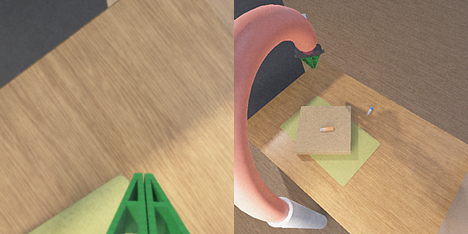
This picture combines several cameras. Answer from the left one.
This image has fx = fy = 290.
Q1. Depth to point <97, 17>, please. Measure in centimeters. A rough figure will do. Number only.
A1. 31

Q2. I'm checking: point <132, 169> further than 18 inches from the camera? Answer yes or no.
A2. No

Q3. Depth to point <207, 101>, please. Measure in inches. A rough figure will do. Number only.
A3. 12

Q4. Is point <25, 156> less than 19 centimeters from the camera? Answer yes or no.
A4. No

